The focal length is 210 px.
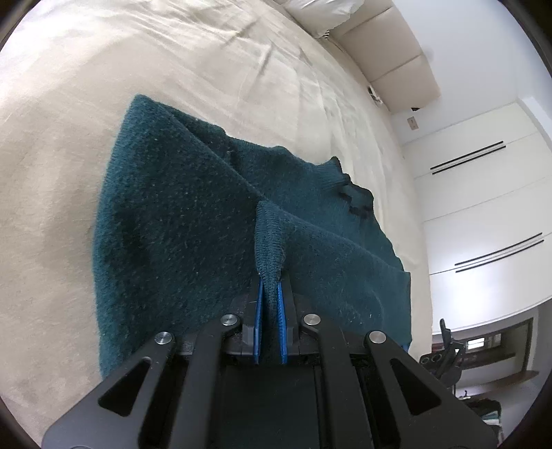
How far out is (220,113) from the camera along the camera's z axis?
0.480 ft

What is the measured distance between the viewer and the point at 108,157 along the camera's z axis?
0.081 meters

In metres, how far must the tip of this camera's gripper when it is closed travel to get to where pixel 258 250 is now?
0.021

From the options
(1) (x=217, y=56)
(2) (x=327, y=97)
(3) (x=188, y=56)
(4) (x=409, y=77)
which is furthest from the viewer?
(4) (x=409, y=77)

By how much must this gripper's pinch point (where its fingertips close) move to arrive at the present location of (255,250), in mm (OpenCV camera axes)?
(-8, -18, -6)

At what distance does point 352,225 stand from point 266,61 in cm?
24.5

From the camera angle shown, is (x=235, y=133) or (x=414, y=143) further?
(x=414, y=143)

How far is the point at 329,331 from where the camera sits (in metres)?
0.067

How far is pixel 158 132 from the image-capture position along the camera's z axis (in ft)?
0.269

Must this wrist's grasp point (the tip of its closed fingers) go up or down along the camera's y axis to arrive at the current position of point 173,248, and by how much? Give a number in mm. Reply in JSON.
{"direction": "up", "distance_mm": 23}

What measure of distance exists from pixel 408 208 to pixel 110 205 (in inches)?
31.78

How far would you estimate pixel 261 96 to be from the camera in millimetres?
194

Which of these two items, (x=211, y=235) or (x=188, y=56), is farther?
(x=188, y=56)

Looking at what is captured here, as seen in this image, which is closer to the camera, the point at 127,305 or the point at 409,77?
the point at 127,305

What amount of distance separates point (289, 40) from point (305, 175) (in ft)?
1.334

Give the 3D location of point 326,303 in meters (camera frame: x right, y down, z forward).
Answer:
(0.044, 0.062, 0.151)

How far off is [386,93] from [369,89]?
0.476 m

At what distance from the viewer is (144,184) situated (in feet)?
0.259

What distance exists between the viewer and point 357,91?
69.3cm

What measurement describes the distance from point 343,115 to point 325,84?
90mm

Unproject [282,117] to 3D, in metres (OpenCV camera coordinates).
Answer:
(0.014, -0.113, 0.210)

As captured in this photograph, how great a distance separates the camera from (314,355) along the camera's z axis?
0.200 ft

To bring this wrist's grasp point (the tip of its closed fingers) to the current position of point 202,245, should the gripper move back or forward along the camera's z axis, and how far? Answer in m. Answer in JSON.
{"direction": "back", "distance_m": 0.027}

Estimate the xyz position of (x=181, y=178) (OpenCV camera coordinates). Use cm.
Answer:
(-4.1, -2.1, 9.3)

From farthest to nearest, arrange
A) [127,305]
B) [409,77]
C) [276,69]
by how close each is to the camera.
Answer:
[409,77]
[276,69]
[127,305]

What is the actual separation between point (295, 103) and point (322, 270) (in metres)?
0.211

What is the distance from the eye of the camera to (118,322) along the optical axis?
0.062 metres
